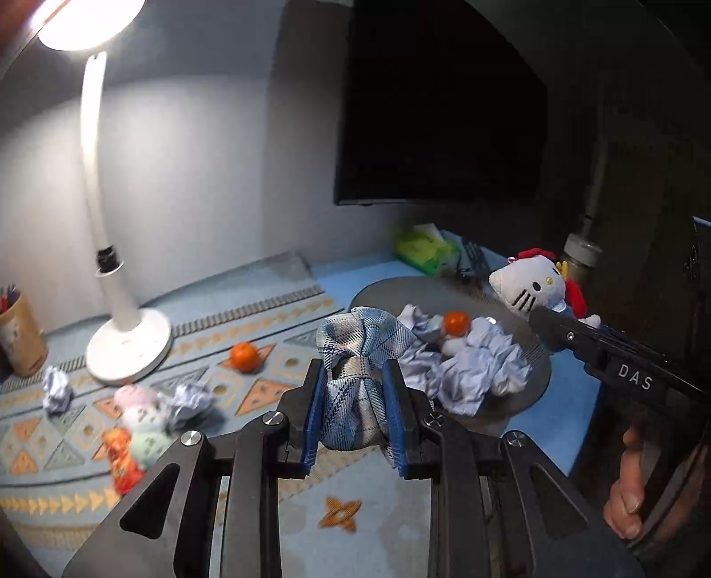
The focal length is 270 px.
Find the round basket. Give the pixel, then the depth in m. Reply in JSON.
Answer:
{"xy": [536, 378], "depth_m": 0.265}

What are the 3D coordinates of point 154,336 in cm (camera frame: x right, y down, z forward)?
(-28.9, 5.8, 32.0)

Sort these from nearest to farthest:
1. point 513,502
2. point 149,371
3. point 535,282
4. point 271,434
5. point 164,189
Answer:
point 513,502 < point 271,434 < point 535,282 < point 149,371 < point 164,189

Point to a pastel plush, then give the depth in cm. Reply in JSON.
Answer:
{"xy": [142, 423], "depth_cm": 19.1}

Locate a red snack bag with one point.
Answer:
(121,460)

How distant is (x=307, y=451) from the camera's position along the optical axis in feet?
0.233

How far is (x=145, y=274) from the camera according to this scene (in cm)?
36.9

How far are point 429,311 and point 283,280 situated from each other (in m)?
0.275

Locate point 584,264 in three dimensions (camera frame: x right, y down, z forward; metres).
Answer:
(0.360, -0.050, 0.308)

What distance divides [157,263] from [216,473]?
44.1cm

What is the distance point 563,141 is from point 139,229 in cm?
169.6

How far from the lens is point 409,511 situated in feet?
0.625

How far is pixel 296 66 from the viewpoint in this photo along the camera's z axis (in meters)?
0.339

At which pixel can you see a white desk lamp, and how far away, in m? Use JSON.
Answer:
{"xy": [129, 343], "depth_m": 0.297}

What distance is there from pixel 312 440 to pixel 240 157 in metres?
0.446

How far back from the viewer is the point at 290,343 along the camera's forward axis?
37.5 centimetres

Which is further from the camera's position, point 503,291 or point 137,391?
point 137,391

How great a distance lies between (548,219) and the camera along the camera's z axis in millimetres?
1209

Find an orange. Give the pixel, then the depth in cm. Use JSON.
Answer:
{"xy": [457, 323], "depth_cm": 36.2}

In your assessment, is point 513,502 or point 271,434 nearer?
point 513,502

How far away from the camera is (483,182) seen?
0.620m

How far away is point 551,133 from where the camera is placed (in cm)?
82.3

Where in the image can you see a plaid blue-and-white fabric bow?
(360,351)
